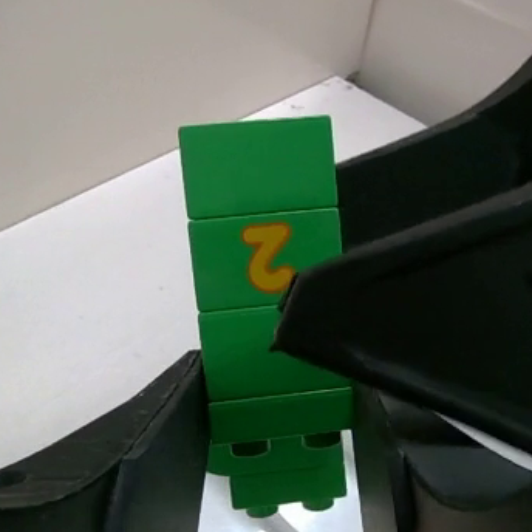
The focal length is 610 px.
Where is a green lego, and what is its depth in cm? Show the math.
Location: (310, 484)
Edge pixels: (232, 499), (345, 482)
Span in pixels = sqrt((345 - 232)^2 + (499 - 482)^2) = 114 px
Physical span ≈ 2.7 cm
Distance from the camera = focal length * physical span / span in pixels = 610 * 2.7 / 114 = 14.4 cm
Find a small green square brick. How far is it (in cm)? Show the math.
Location: (242, 367)
Edge pixels: (267, 307), (277, 393)
Span in pixels = sqrt((277 - 267)^2 + (393 - 307)^2) = 87 px
Physical span ≈ 1.9 cm
Distance from the camera = focal length * physical span / span in pixels = 610 * 1.9 / 87 = 13.3 cm
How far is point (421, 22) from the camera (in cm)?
80.0
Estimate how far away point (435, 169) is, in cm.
17.0
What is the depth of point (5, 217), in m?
0.583
